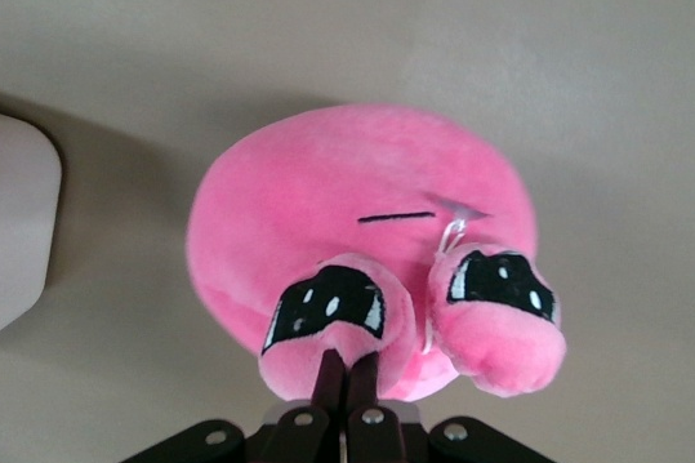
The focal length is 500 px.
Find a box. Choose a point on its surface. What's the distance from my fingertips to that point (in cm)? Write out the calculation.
Where the fingertips would meet: pixel (350, 377), depth ≈ 16.4 cm
Box: pixel (8, 232), depth ≈ 38.4 cm
Forward = object depth − fingertip depth = 38.4 − 16.4 = 22.0 cm
Right of the fingertips ≈ -28.0 cm
Down from the fingertips ≈ -3.1 cm
Distance = √(forward² + right² + down²) = √(22.0² + (-28.0)² + (-3.1)²) = 35.7 cm
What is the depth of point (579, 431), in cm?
51.0
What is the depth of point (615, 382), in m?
0.498
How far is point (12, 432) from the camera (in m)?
0.529
